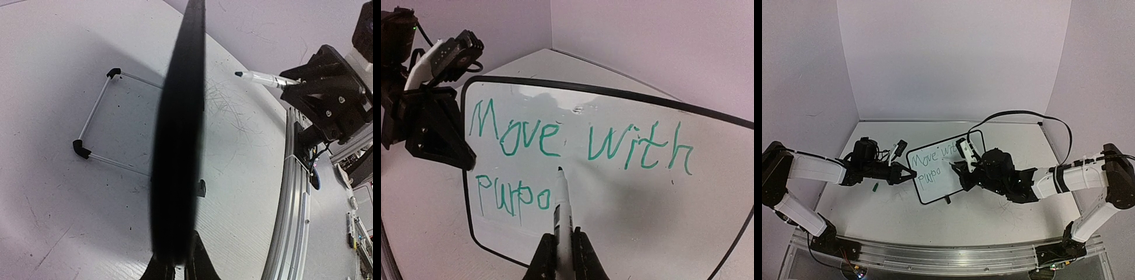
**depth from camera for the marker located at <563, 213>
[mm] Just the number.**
100

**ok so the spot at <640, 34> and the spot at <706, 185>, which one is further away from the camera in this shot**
spot at <640, 34>

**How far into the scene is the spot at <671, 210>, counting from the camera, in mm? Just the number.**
143

